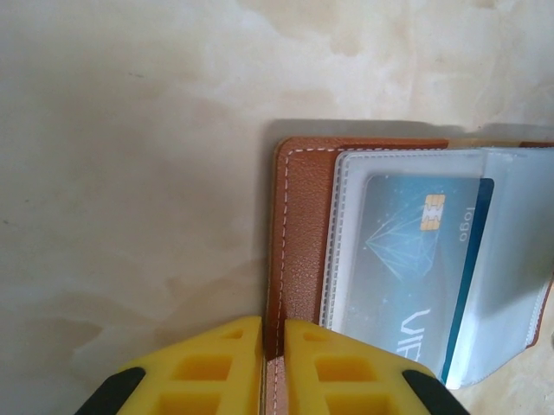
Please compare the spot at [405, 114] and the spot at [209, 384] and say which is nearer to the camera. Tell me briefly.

Closer: the spot at [209, 384]

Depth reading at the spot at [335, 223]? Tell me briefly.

Approximately 0.088 m.

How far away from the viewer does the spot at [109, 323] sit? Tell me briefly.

The camera is 0.074 m from the spot at [109, 323].

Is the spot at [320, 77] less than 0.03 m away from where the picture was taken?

Nope.

